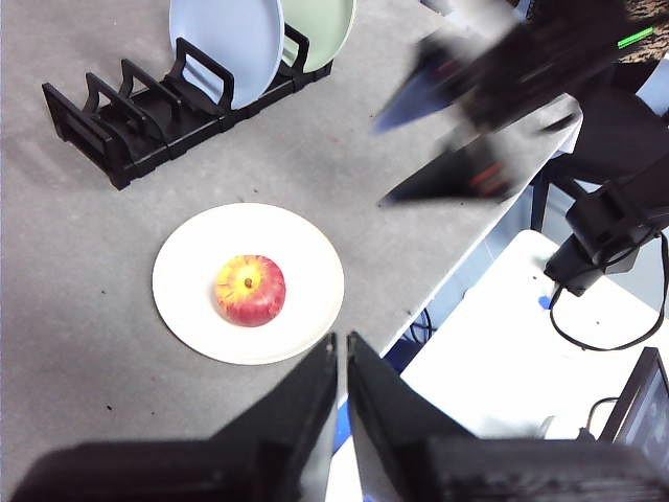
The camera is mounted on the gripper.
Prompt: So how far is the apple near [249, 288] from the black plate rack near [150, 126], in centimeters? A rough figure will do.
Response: I'd say 26 cm.

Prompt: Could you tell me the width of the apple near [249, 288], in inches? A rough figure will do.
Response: Around 3 in, I'd say.

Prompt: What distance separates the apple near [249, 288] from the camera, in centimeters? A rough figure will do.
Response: That's 47 cm.

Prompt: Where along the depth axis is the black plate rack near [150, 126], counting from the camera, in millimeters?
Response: It's 575 mm away.

